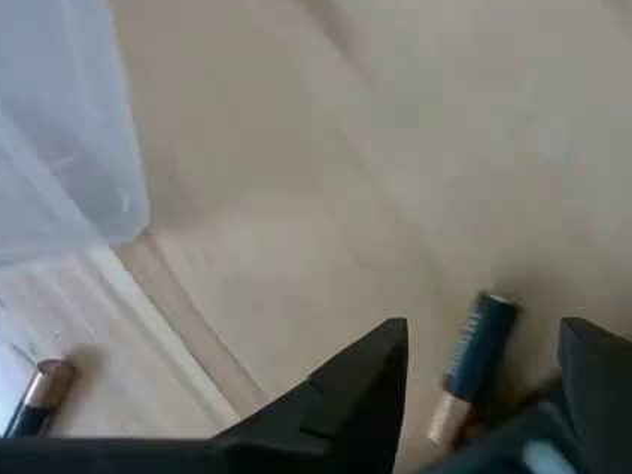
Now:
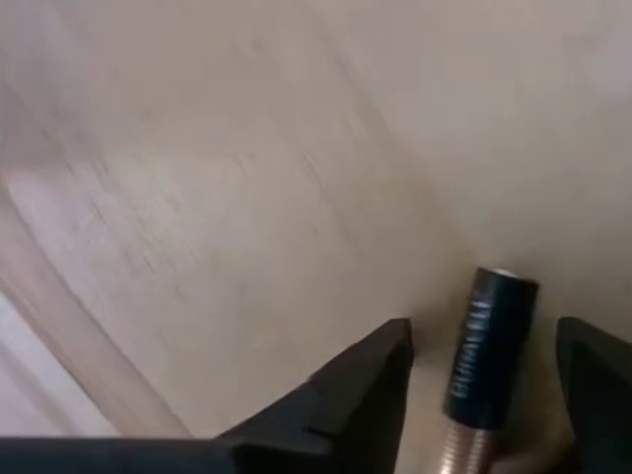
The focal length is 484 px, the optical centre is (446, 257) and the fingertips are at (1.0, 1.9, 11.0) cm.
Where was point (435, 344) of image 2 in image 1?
[432, 337]
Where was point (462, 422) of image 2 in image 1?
[454, 395]
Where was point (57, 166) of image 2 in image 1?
[184, 228]
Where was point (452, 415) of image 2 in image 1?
[447, 388]
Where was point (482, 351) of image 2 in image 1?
[472, 346]
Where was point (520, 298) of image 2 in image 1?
[508, 317]
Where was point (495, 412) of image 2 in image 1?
[480, 390]
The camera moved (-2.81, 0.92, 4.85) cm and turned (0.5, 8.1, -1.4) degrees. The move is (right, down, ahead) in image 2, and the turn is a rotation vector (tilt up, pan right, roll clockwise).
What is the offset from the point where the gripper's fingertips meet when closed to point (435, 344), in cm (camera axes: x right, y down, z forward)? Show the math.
In image 1: (432, 337)
Lens distortion: small
Without the rotation = (432, 337) rotated by (-0.5, -8.1, 1.4) degrees = (361, 341)
Shift in x = 361 - 435 = -74 px
Pixels from centre = 361 - 446 = -85 px
Depth = (focal length * move right - pixels from centre * move ahead) / shift = (484 * (-2.81) - (-85) * 4.85) / (-74) = (-1360.04 - (-412.25)) / (-74) = -947.79 / (-74) = 12.8 cm
Right of the camera = (x - centre x) * depth / focal length = (435 - 446) * 12.8 / 484 = -0.3 cm
Down from the camera = (y - centre y) * depth / focal length = (344 - 257) * 12.8 / 484 = 2.3 cm
Offset = (right, down, depth) - fingertips = (-0.3, 2.3, 12.8) - (1.0, 1.9, 11.0) = (-1.3, 0.4, 1.8) cm
Between the fingers? no
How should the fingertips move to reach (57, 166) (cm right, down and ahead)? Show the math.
In image 1: (184, 228)
Lens distortion: small
Without the rotation = (184, 228) rotated by (-0.5, -8.1, 1.4) degrees = (89, 222)
Shift in y = 222 - 166 = 56 px
Pixels from centre = 222 - 257 = -35 px
Depth = (focal length * move down - pixels from centre * move ahead) / shift = (484 * 0.92 - (-35) * 4.85) / 56 = (445.28 - (-169.75)) / 56 = 615.03 / 56 = 11.0 cm
Right of the camera: about -9.0 cm
Down from the camera: about -2.1 cm
Offset = (right, down, depth) - fingertips = (-9.0, -2.1, 11.0) - (1.0, 1.9, 11.0) = (-10.0, -4.0, 0.0) cm
Between the fingers? no
